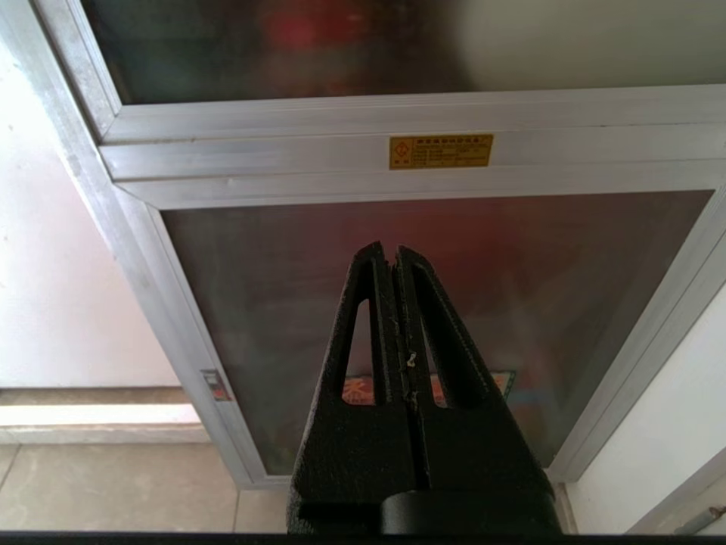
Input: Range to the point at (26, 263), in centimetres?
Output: Around 85.2 centimetres.
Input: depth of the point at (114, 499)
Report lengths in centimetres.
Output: Around 116.4 centimetres.
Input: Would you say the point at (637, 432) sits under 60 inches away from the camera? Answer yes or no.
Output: Yes.
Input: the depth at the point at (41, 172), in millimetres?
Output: Around 720 millimetres.
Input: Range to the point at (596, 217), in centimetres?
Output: Around 51.5 centimetres.
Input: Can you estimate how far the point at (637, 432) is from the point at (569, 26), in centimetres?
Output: Around 66.9 centimetres.
